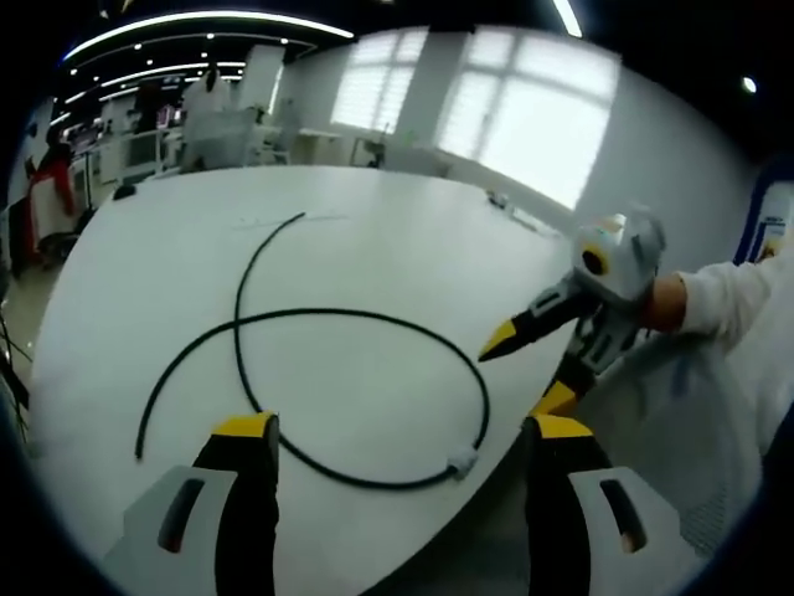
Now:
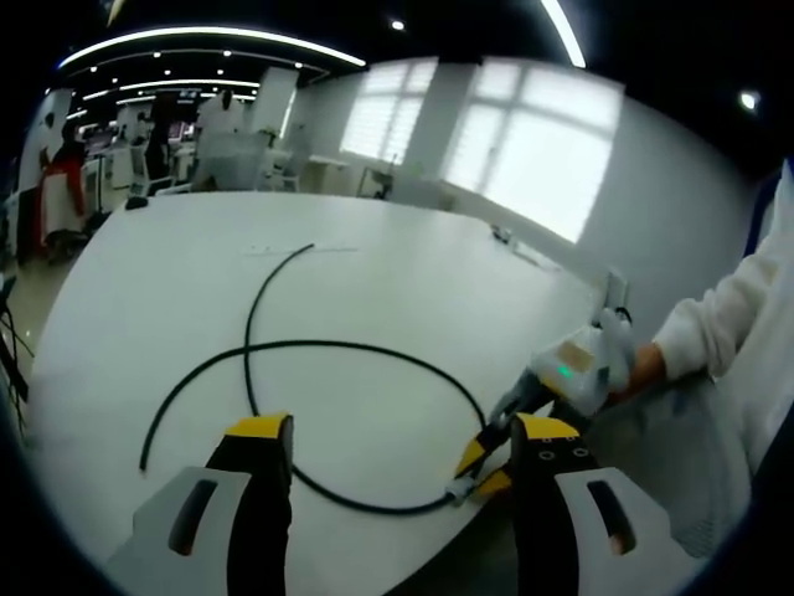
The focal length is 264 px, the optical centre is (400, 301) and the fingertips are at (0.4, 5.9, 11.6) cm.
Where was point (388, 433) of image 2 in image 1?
[386, 403]
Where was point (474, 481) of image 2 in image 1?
[477, 452]
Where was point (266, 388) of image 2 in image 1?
[257, 363]
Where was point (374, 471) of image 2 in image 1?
[372, 445]
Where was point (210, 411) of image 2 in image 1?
[203, 389]
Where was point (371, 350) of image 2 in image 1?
[365, 316]
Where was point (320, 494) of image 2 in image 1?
[317, 471]
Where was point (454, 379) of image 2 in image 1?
[453, 344]
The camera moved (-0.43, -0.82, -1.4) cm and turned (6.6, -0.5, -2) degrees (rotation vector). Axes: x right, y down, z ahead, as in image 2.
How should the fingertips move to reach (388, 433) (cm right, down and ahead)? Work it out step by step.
Match in image 1: (386, 403)
Lens distortion: small
With the camera's turn undone = (386, 403) rotated by (-6.6, 0.5, 2) degrees = (383, 439)
Disparity in y = 439 - 433 = 6 px, too small to triangulate
Depth ≈ 25.2 cm
Right of the camera ≈ -1.2 cm
Down from the camera ≈ 13.9 cm
Offset = (right, down, depth) - fingertips = (-1.2, 13.9, 25.2) - (0.4, 5.9, 11.6) = (-1.6, 8.0, 13.6) cm
Is that point where the fingertips would close? no
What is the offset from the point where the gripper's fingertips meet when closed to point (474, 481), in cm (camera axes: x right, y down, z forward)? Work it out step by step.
Match in image 1: (477, 452)
Lens distortion: too large to triangulate
Depth ≈ 21.5 cm
Right of the camera ≈ 7.5 cm
Down from the camera ≈ 18.2 cm
Offset = (right, down, depth) - fingertips = (7.5, 18.2, 21.5) - (0.4, 5.9, 11.6) = (7.1, 12.3, 9.9) cm
Is that point where the fingertips would close? no
